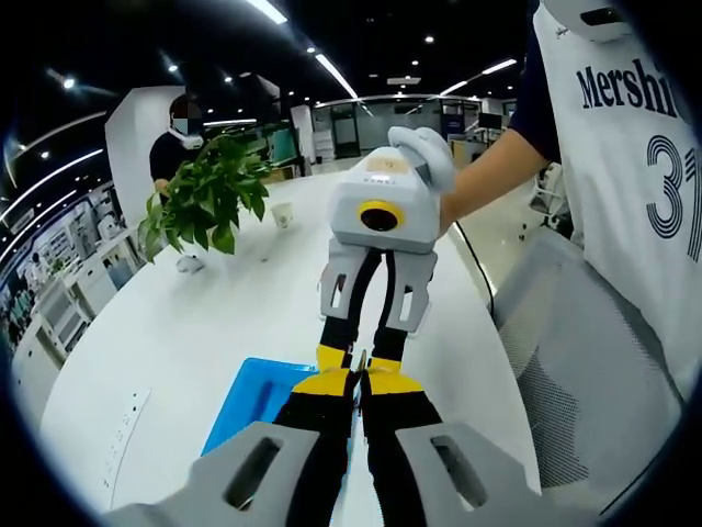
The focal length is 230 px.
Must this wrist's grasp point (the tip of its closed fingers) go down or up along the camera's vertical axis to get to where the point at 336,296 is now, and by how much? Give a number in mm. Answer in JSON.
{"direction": "up", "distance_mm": 30}

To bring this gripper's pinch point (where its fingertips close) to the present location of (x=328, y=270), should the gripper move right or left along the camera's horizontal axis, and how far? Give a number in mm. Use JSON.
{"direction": "left", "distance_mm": 25}

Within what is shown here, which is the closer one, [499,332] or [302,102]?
[499,332]

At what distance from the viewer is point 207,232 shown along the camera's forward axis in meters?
0.457

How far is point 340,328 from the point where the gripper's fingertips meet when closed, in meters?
0.050

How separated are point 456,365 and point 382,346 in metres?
0.186

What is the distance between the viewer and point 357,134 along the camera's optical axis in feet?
18.456

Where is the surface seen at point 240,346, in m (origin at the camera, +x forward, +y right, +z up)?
(0.341, -0.195, -0.137)

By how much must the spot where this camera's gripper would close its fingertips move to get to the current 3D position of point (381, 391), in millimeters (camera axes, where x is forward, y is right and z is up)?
(-31, 7, 7)

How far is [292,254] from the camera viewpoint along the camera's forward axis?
595 mm

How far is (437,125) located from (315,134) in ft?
10.967

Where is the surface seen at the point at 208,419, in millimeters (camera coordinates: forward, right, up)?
(221, -205, -216)

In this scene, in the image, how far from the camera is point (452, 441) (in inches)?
1.84

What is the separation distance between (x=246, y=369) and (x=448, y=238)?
533 millimetres

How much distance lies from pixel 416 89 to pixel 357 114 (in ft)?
5.906

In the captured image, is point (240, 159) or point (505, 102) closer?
point (240, 159)

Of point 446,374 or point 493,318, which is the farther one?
point 493,318

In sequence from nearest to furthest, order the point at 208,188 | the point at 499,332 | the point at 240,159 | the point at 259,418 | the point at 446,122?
the point at 259,418 < the point at 499,332 < the point at 208,188 < the point at 240,159 < the point at 446,122

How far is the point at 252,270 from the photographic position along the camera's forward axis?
0.550 m

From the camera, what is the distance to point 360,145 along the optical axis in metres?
5.750

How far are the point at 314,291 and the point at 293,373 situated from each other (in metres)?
0.216

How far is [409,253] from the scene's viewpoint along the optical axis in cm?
17.5

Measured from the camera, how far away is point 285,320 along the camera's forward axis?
1.276 ft

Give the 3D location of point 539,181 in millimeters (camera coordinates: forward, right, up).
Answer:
(1555, 1708, 778)

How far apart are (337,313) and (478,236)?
2428 mm

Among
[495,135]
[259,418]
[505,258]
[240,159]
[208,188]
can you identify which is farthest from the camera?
[495,135]

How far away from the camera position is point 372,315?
0.377 meters
